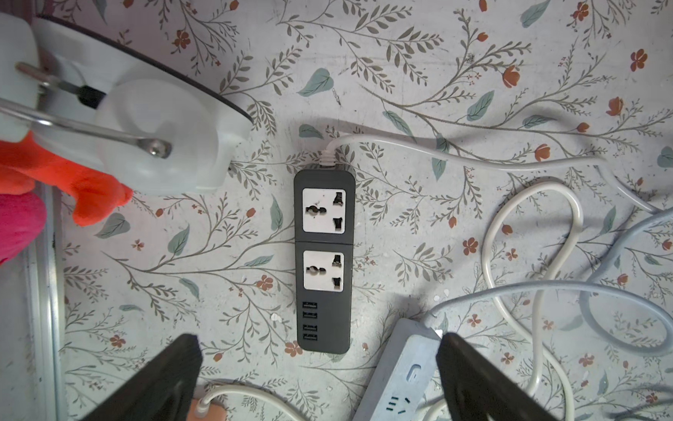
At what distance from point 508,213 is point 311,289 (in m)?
0.195

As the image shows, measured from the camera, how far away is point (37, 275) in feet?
0.788

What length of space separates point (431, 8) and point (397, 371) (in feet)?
0.993

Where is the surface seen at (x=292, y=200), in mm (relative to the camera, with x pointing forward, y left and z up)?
(236, 42, 9)

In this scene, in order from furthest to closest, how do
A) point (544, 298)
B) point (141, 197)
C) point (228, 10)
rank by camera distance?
1. point (544, 298)
2. point (141, 197)
3. point (228, 10)

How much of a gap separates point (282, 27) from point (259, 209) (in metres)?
0.146

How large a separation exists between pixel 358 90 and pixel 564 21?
0.579 ft

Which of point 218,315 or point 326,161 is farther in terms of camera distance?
point 218,315

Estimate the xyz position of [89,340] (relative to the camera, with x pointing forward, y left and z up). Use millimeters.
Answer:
(257, 256, -126)

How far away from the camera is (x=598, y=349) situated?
0.942 feet

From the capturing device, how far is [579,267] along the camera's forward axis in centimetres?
26.5

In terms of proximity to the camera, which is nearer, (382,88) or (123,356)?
(382,88)

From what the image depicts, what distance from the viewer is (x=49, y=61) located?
102 millimetres

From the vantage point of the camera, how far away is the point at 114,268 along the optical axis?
24.1 centimetres

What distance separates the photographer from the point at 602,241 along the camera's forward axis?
0.852 ft

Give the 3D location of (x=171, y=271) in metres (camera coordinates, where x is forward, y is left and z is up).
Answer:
(0.245, 0.161, -0.055)

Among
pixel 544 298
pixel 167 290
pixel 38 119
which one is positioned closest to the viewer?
pixel 38 119

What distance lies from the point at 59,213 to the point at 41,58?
7.67 inches

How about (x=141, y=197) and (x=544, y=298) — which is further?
(x=544, y=298)

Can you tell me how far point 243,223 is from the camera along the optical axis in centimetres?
23.8

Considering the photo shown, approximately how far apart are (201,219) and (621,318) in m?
0.432

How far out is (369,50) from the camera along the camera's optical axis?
212mm

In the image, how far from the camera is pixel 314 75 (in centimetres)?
21.3
